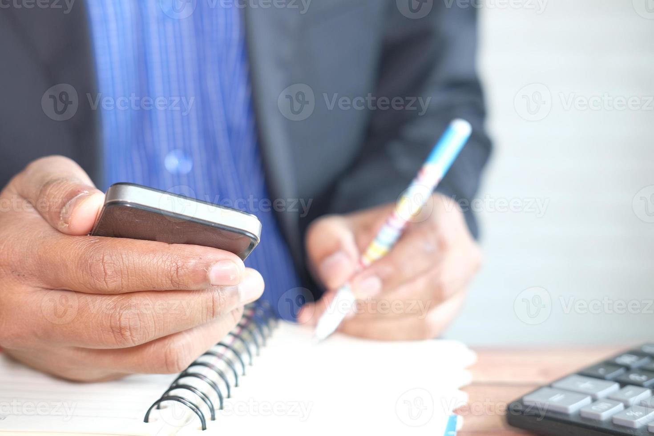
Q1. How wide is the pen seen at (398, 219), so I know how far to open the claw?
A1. Approx. 0.4 inches.

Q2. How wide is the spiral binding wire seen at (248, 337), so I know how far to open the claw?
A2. Approx. 0.7 inches.

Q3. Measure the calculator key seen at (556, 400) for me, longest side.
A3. Approx. 1.0 inches.

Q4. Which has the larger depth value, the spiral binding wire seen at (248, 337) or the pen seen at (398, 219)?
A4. The pen.

